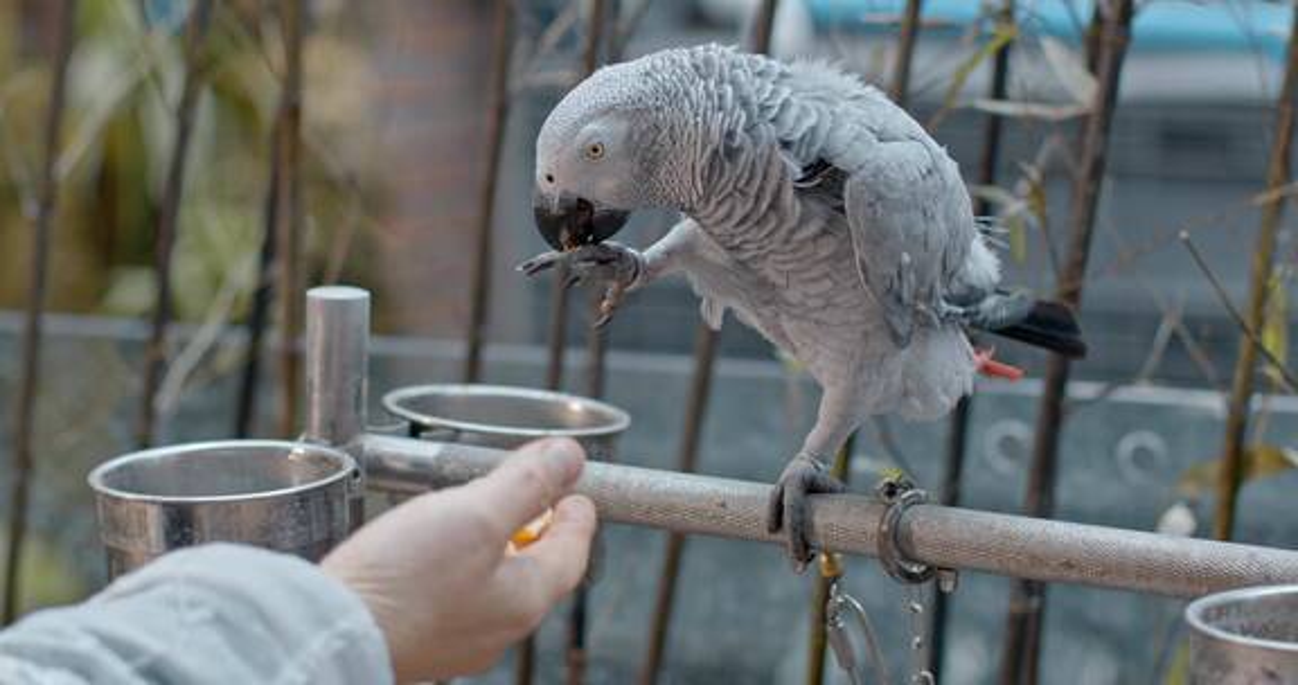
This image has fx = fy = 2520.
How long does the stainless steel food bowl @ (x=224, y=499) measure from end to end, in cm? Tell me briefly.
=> Approximately 13 centimetres.
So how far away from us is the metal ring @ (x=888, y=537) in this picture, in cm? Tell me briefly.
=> Roughly 126 centimetres.
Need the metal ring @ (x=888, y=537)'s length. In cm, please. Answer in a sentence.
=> I'd say 5 centimetres.
